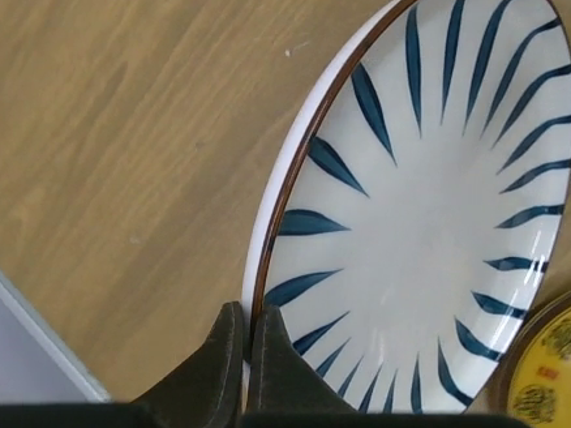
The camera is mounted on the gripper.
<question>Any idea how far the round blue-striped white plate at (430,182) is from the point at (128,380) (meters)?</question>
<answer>Roughly 0.257 m.</answer>
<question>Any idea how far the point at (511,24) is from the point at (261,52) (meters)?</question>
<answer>Roughly 0.160 m.</answer>
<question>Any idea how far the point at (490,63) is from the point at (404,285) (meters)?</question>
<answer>Roughly 0.090 m.</answer>
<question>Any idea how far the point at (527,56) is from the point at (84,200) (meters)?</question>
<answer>Roughly 0.280 m.</answer>
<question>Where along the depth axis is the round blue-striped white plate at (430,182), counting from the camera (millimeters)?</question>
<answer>Roughly 197 mm.</answer>
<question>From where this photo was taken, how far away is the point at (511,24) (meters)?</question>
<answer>Roughly 0.193 m.</answer>
